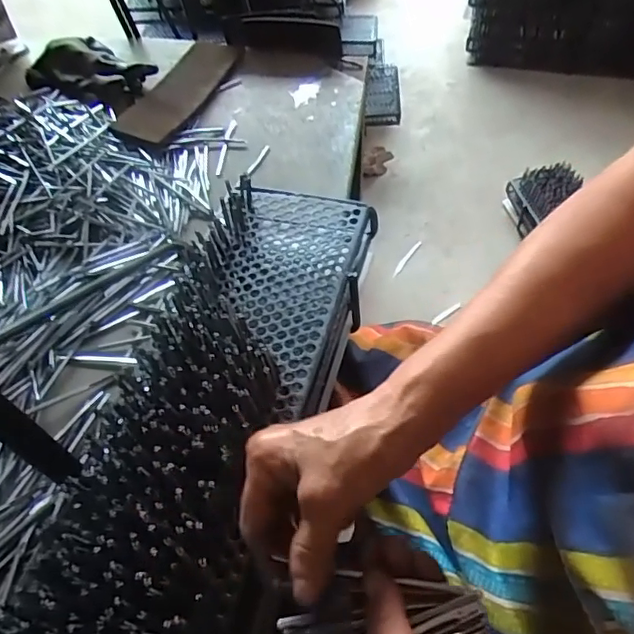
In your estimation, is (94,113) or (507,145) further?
(507,145)

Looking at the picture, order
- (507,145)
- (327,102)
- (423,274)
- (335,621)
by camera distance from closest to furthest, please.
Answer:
(335,621)
(327,102)
(423,274)
(507,145)

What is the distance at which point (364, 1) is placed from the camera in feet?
6.529

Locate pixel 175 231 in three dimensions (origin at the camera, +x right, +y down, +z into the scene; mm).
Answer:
(-163, -98, 648)

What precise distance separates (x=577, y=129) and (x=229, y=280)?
1294 mm

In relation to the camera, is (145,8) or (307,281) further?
(145,8)

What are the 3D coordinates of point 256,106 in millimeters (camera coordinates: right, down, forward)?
(-85, -296, 793)

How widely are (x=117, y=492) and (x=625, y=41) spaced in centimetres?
170.1

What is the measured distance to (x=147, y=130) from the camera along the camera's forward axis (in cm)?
73.6

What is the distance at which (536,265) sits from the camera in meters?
0.324

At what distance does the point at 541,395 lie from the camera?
1.146 feet

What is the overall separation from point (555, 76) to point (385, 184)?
2.186 ft

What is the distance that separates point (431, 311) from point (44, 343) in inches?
31.92

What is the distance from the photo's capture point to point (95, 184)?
26.53 inches

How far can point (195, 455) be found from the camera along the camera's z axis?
0.361m

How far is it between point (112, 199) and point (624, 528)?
606 millimetres

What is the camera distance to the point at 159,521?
0.338 metres

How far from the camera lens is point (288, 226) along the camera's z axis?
20.63 inches

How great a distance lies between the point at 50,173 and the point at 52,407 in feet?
1.044

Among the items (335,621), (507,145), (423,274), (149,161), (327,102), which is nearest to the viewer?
(335,621)

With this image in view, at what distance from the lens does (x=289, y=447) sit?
0.309m

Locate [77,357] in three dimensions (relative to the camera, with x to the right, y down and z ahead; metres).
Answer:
(-0.241, 0.041, 0.568)
